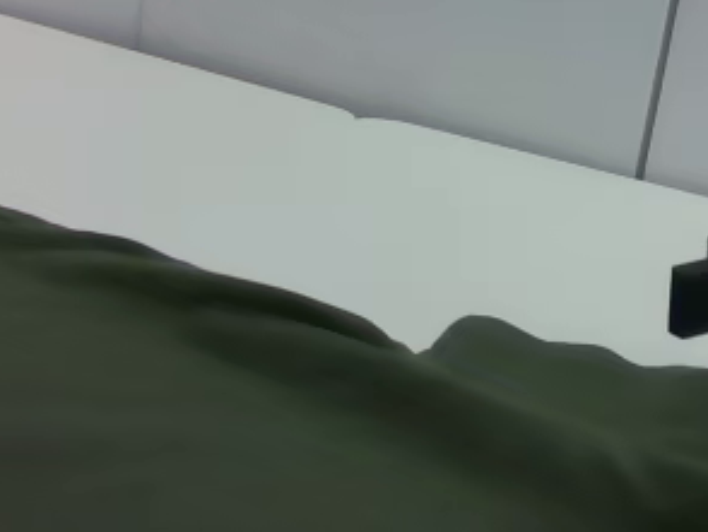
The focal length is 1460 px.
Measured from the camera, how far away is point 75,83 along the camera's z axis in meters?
0.936

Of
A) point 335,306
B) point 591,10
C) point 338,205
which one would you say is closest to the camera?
point 335,306

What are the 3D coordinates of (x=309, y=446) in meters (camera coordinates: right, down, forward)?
(-0.015, 0.059, 0.485)

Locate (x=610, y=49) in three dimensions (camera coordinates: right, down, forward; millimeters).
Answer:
(157, -133, 894)

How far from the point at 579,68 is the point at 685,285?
0.459 metres

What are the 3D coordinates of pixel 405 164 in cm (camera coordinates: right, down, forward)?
(3.0, -5.9, 85.7)

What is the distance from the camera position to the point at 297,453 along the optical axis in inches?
18.83

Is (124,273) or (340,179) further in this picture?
(340,179)

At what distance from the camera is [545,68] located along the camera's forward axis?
3.006 feet

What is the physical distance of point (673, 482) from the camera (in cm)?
48.1

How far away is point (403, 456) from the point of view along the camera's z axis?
0.488 m

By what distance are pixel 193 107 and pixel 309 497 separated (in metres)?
0.507

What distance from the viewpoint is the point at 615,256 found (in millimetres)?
740

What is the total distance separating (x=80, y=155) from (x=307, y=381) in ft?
0.987

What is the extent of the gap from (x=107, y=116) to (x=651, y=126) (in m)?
0.329

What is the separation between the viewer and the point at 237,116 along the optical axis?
910 millimetres

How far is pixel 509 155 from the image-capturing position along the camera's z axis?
0.909 m

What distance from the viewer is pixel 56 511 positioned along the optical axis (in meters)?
0.427

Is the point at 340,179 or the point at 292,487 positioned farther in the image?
the point at 340,179

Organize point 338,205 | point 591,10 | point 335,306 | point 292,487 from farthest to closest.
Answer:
point 591,10, point 338,205, point 335,306, point 292,487

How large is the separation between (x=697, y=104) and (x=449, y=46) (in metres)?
0.165

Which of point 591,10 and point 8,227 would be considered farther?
point 591,10

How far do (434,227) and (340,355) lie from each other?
213 millimetres
